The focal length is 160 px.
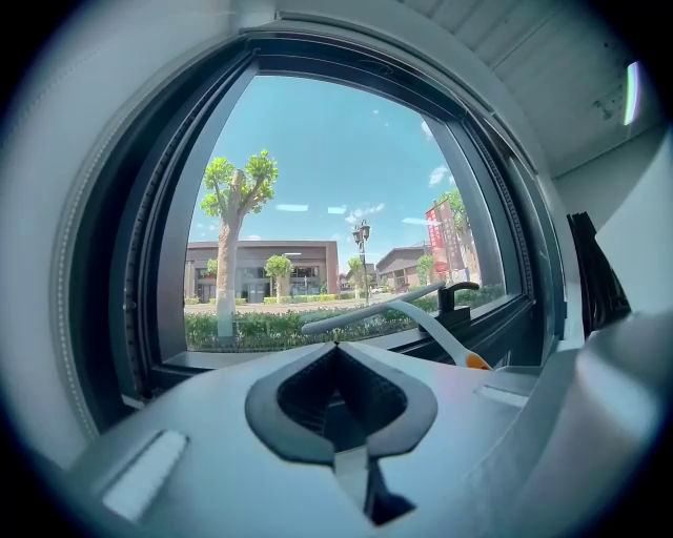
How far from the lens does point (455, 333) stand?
0.596 feet

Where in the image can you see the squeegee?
[380, 310]

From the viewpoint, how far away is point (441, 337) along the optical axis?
12.5 centimetres
